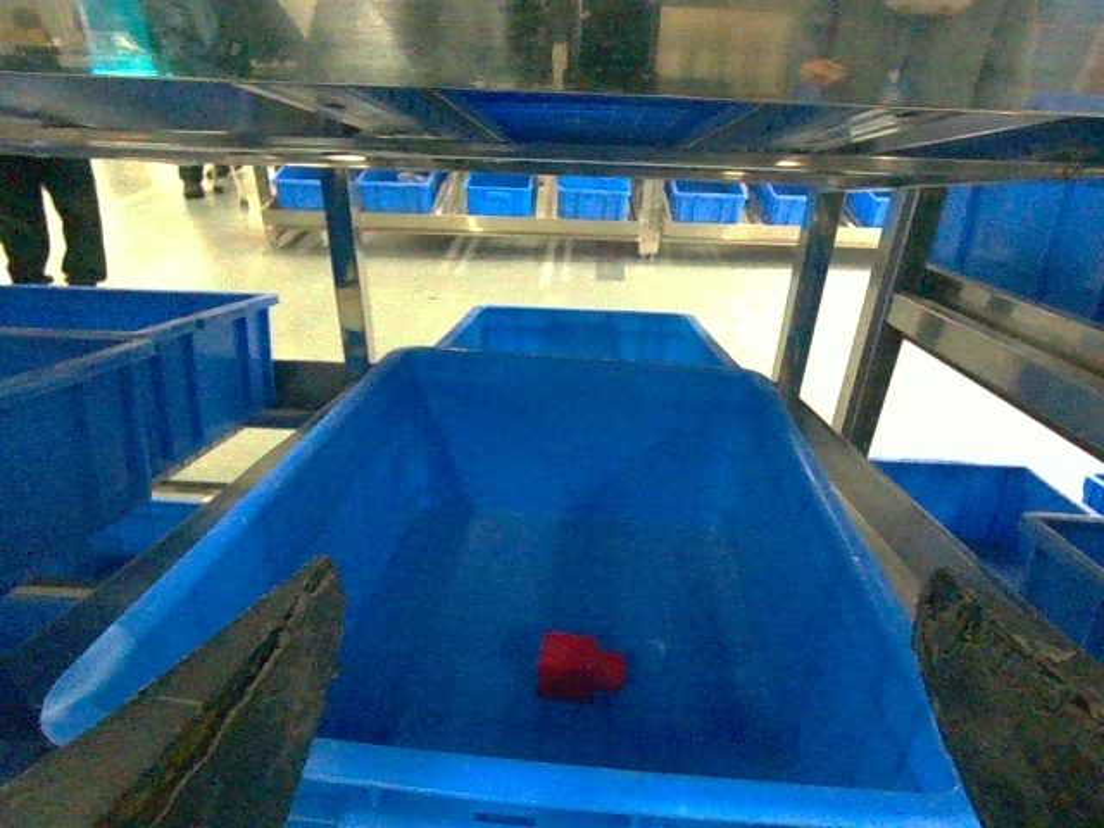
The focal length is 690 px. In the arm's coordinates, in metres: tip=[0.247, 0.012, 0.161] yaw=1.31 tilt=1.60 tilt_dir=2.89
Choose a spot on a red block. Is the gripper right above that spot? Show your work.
Red block: at (578, 664)
Going straight down, the gripper lands: below the image
Error right in the image: about 0.002 m
Error up in the image: about 0.251 m
Image right, in the arm's axes = (cos(yaw), sin(yaw)) = (cos(1.31), sin(1.31)) = (0.258, 0.966)
Image up, in the arm's axes = (-sin(yaw), cos(yaw)) = (-0.966, 0.258)
Move = error right * image right + error up * image up = 0.002 * (0.258, 0.966) + 0.251 * (-0.966, 0.258) = (-0.242, 0.067) m
Goal = tip + move = (0.247, 0.012) + (-0.242, 0.067) = (0.005, 0.079) m
Distance to move = sqrt((-0.242)^2 + 0.067^2) = 0.251 m
Lined up (within 0.02 m)? 0.251 >= 0.02, so no
